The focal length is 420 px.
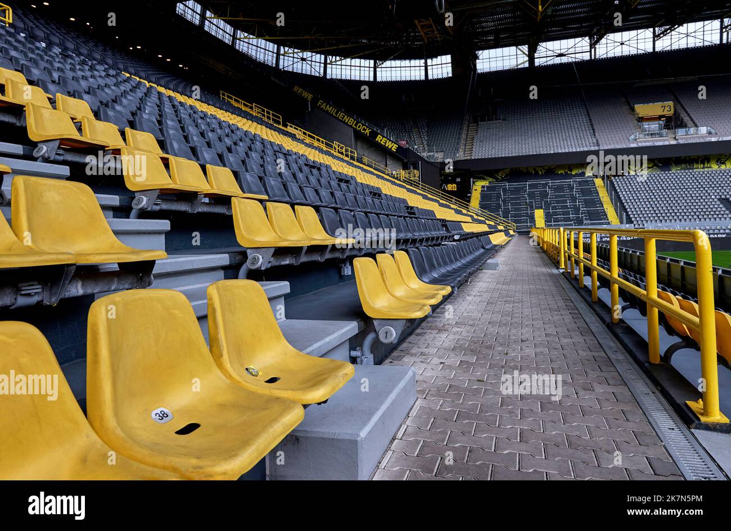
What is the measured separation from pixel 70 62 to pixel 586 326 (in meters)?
8.29

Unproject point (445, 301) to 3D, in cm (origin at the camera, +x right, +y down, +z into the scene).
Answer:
(86, 39, 450)

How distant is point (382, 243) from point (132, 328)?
9.96 ft

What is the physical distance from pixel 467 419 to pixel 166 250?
2142 millimetres

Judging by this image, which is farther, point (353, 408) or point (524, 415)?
point (524, 415)

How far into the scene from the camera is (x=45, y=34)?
835 centimetres

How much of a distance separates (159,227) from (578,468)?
2.15 m

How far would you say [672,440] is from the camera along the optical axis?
153cm

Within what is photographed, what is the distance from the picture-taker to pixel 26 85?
3.46m

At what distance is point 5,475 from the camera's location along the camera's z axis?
68 centimetres

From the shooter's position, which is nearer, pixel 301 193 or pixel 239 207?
pixel 239 207

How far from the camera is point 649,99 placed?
2552 cm

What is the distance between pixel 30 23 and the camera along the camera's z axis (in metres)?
8.78

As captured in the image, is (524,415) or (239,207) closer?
(524,415)

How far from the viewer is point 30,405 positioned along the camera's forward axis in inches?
29.7

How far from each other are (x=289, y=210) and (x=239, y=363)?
81.3 inches

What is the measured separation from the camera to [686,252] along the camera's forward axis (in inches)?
439

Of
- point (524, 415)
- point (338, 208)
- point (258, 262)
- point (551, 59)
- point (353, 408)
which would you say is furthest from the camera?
point (551, 59)

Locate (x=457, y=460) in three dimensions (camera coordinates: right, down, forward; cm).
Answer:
(32, 67, 144)

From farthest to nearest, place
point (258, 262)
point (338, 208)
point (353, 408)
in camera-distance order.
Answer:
point (338, 208)
point (258, 262)
point (353, 408)

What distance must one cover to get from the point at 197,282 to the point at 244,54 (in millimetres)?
15783

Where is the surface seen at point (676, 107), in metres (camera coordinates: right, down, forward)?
(18.33, -9.29, 24.59)

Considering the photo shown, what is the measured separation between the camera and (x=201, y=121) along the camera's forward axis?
23.5 ft
